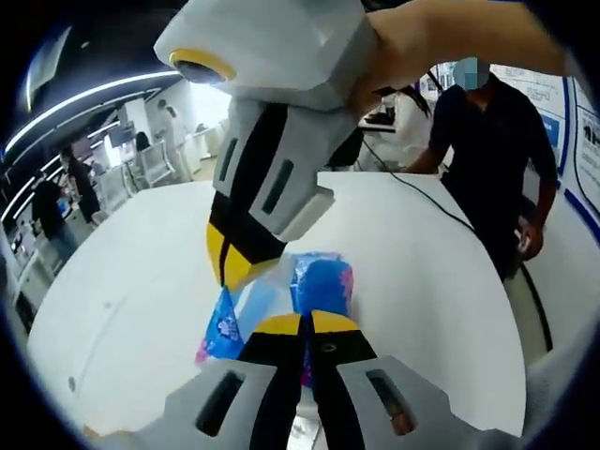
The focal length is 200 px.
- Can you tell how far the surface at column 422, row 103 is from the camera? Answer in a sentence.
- The range from the camera to the surface at column 422, row 103 is 102.9 cm.
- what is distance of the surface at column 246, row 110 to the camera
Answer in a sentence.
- From the look of it, the surface at column 246, row 110 is 9.5 cm from the camera.
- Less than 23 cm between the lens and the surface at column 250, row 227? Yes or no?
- yes
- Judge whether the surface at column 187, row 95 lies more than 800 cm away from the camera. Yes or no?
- no
